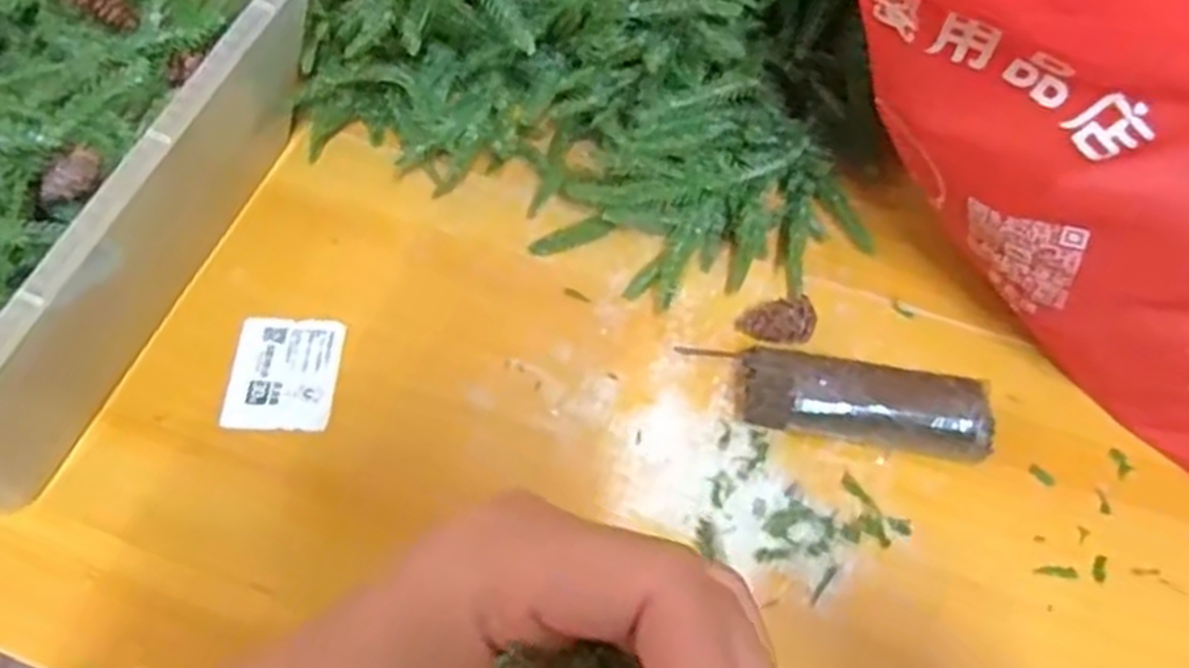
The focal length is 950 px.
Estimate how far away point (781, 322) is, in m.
0.451
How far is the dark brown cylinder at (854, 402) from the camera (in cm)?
43.9
